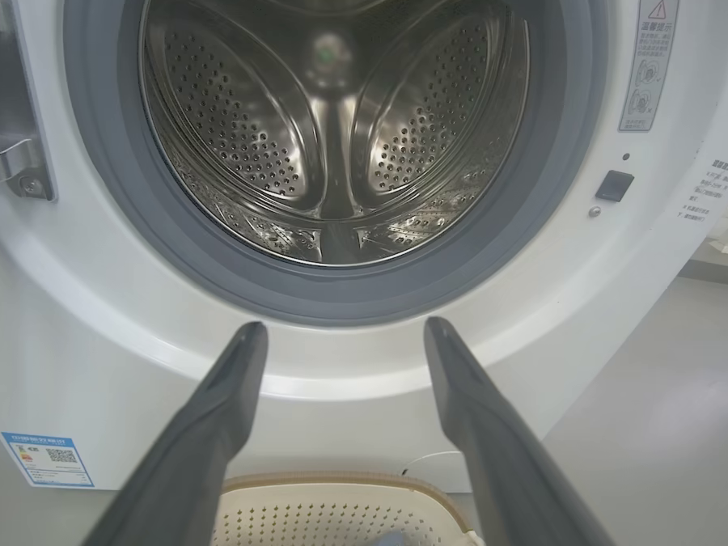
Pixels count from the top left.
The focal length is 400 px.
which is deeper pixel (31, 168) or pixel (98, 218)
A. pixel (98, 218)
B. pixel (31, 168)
A
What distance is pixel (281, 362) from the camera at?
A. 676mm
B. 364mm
B
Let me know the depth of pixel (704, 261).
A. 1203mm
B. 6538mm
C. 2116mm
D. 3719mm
A
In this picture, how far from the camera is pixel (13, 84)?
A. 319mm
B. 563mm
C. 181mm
C
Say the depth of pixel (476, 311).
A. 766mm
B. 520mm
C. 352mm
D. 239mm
C
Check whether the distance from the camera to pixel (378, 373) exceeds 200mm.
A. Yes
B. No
A
